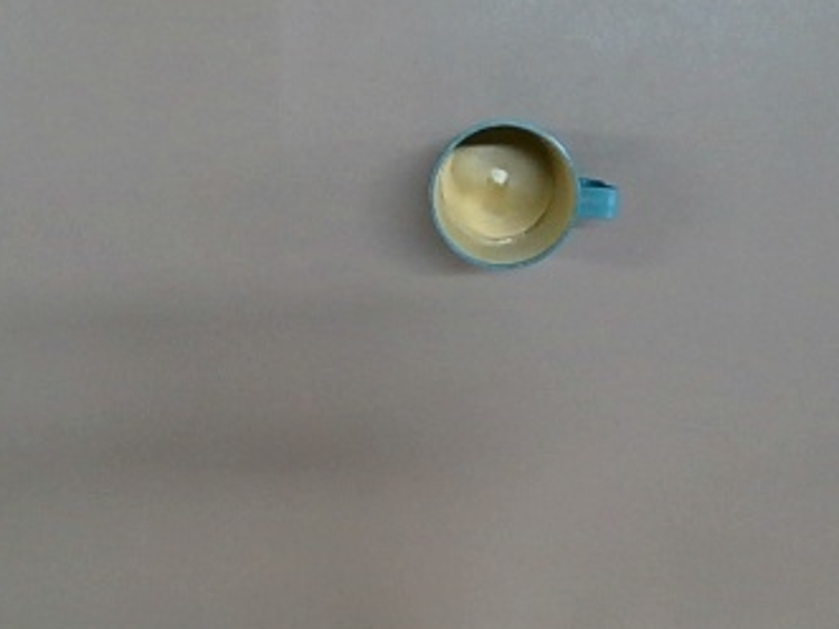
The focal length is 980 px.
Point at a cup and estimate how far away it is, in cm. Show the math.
Location: (510, 194)
Opposite edges: (441, 232), (568, 157)
Size in the image = √((568 - 441)² + (232 - 157)²) = 147 px
Physical size ≈ 9.2 cm
Depth = focal length × physical size / size in the image = 980 × 9.2 / 147 = 61.3 cm
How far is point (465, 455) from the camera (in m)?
0.674
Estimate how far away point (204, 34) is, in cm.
61.8
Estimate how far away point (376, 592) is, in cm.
70.1
